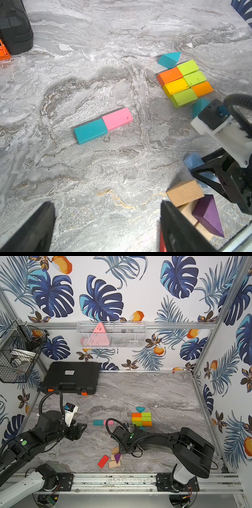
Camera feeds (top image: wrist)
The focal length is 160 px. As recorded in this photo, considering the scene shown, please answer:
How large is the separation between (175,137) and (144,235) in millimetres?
187

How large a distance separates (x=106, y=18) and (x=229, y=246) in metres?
0.55

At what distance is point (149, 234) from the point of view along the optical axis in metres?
0.28

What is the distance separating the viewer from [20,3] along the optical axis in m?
0.28

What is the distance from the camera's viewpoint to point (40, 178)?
258 millimetres

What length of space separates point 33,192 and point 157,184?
222 millimetres

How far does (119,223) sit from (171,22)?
52.3 centimetres

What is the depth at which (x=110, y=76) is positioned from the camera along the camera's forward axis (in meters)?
0.37

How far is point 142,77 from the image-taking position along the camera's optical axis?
15.42 inches

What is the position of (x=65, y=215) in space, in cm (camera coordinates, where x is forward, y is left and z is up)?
(25.2, 10.1, -13.7)

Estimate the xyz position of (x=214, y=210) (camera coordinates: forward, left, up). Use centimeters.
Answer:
(28.2, -14.3, -12.9)

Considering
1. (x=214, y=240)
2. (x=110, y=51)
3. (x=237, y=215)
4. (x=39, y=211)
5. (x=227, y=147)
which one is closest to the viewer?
(x=39, y=211)

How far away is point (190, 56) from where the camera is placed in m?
0.46

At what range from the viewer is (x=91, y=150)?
11.71 inches

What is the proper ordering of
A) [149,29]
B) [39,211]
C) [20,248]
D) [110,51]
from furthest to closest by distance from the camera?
[149,29]
[110,51]
[39,211]
[20,248]

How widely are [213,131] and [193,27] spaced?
0.40 m

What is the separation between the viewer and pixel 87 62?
36.3 cm

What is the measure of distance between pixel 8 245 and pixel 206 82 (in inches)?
18.23

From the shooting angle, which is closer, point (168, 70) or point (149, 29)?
point (168, 70)

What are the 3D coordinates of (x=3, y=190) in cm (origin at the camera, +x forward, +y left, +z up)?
(23.7, 20.0, -9.9)

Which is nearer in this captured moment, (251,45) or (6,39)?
(6,39)

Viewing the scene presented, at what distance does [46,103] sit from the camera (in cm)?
30.3

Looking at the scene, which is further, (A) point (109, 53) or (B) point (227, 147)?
(A) point (109, 53)
